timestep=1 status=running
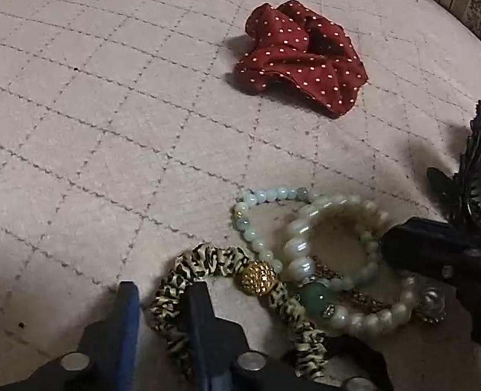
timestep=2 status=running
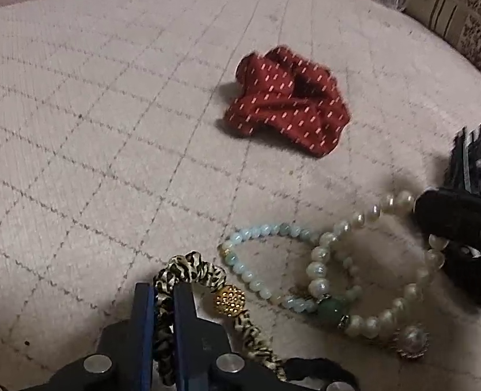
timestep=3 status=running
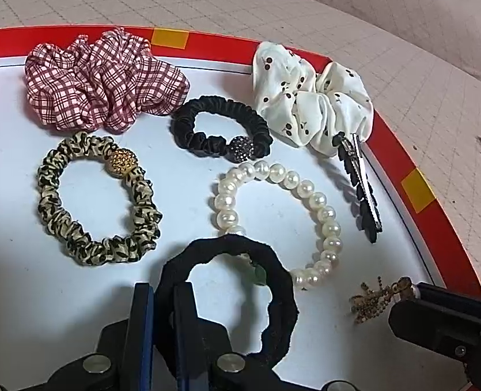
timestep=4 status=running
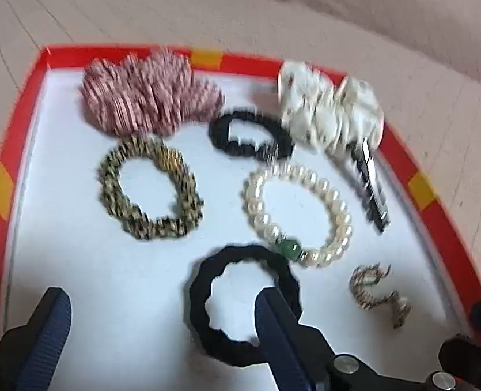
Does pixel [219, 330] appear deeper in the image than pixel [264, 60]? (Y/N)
N
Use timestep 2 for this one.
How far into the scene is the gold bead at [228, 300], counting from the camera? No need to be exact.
Its depth is about 140 millimetres.
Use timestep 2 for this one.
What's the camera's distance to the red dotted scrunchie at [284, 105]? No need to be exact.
The camera is 209 millimetres from the red dotted scrunchie at [284, 105].
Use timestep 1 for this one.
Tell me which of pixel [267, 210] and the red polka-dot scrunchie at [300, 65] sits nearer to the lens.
Looks like pixel [267, 210].
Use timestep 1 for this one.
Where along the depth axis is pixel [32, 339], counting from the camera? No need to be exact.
About 99 millimetres.
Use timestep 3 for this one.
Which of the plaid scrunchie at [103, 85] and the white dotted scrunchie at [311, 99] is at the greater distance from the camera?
The white dotted scrunchie lies farther out.
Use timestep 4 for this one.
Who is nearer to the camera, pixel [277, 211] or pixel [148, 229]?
Pixel [148, 229] is closer.
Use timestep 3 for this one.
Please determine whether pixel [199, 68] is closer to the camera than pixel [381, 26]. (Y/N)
Y
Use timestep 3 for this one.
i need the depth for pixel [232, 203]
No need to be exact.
It's roughly 164 millimetres from the lens.
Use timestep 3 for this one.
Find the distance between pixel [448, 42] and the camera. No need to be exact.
Pixel [448, 42] sits about 595 millimetres away.
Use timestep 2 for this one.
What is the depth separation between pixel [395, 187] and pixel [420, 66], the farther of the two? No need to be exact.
147 millimetres, approximately.
